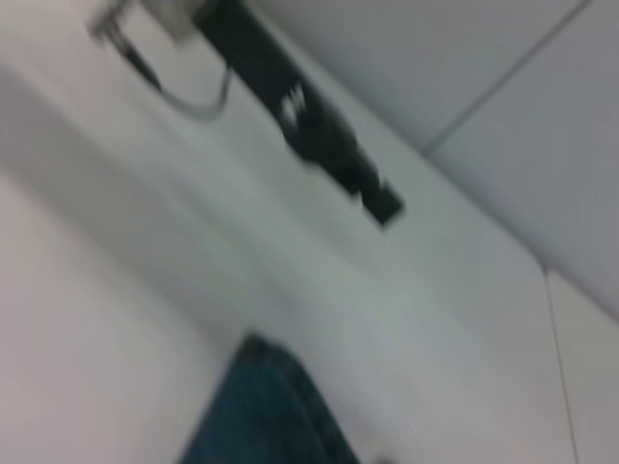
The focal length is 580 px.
Compute the depth of the spot at pixel (198, 311) in camera coordinates.
About 32 cm.
From the camera, how far is the spot at pixel (45, 436)?
About 24 cm.
The spot at pixel (335, 334) is how far from the camera?
About 38 cm.
Distance of the spot at pixel (364, 331) from the lens?
About 40 cm.
Checking: how far is the spot at pixel (286, 157) from my camera right now?
About 46 cm.
farther from camera: the spot at pixel (13, 149) or the spot at pixel (174, 97)?
The spot at pixel (174, 97).
